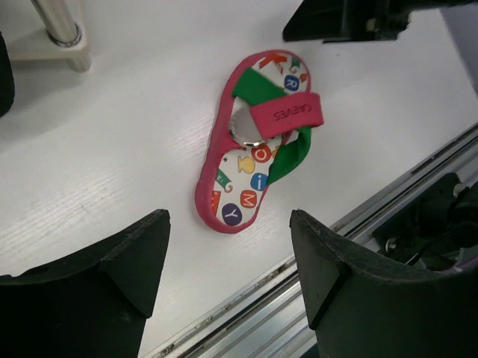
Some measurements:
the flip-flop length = 25.4 centimeters
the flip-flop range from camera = 38.0 centimeters
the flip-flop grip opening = 11.5 centimeters
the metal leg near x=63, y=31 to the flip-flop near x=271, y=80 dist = 23.3 centimeters
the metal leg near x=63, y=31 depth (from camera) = 26.5 centimeters
